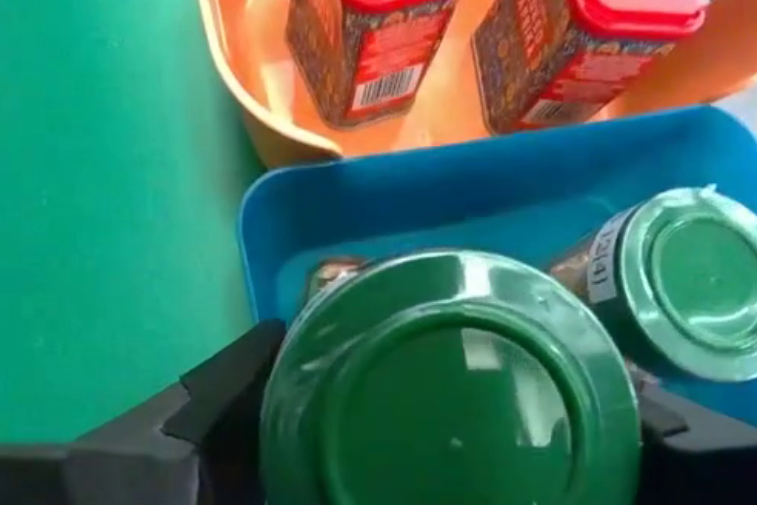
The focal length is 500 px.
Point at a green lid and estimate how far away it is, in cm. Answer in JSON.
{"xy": [453, 419], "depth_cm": 5.3}
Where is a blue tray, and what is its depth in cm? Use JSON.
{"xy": [506, 196], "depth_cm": 20.7}
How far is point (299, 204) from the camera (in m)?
0.169
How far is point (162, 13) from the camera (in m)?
0.239
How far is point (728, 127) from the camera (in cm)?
17.6
